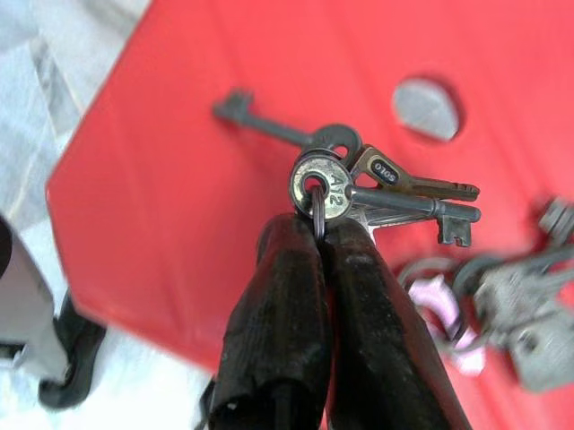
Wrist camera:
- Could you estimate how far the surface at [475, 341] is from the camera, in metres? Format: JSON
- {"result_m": 0.114}
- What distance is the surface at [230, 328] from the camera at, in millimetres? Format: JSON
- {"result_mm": 61}
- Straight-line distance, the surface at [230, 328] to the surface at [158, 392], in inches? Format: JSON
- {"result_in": 22.3}
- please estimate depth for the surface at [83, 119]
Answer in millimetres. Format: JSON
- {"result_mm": 145}
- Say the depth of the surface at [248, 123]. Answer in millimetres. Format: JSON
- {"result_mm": 138}
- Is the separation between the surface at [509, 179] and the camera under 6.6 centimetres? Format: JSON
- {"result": false}
